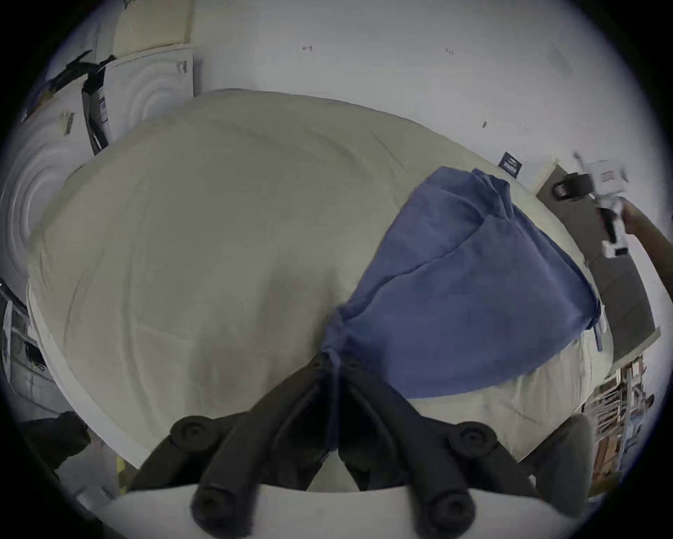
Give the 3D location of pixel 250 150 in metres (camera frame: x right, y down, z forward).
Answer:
(-0.124, -0.172, 0.236)

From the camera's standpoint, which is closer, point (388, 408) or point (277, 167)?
point (388, 408)

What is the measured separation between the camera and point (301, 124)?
0.337 m

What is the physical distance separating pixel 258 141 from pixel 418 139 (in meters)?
0.495

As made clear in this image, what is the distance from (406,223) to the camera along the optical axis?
20.2 cm

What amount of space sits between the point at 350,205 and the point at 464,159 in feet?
2.111

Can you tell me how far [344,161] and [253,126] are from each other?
0.214 m

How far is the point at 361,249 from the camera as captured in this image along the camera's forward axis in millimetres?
176

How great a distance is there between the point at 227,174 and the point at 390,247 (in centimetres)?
20.2

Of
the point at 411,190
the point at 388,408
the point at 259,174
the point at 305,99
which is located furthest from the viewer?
the point at 305,99

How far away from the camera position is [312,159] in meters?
0.247

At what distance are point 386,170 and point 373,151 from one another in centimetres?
7.3

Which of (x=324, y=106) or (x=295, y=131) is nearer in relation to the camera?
(x=295, y=131)

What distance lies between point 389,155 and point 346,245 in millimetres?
251

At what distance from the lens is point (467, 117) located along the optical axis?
2.226 feet

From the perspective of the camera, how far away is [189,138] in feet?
0.810

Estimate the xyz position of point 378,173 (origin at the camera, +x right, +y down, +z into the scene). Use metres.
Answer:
(0.059, -0.138, 0.260)

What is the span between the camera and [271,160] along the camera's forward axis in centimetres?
22.7

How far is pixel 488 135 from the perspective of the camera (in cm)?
71.7

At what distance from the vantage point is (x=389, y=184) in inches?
9.80

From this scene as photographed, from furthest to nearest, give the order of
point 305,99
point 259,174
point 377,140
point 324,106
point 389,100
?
1. point 389,100
2. point 305,99
3. point 324,106
4. point 377,140
5. point 259,174

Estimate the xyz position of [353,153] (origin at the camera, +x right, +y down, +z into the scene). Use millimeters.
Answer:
(26, -188, 285)

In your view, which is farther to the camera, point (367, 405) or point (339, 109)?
point (339, 109)
